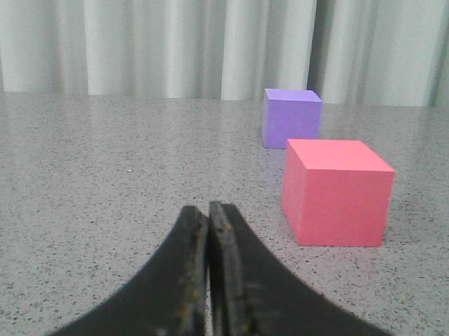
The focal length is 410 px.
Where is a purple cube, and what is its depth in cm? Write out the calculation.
Location: (292, 111)
Endpoints: (263, 117), (319, 120)
Span in pixels = √((319 − 263)² + (120 − 117)²) = 56 px
Real span ≈ 6.3 cm
Depth = focal length × real span / span in pixels = 410 × 6.3 / 56 = 46.1 cm
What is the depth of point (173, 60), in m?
0.682
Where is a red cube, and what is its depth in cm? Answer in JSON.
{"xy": [336, 188], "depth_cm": 27.5}
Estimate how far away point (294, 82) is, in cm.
69.5
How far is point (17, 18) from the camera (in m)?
0.664
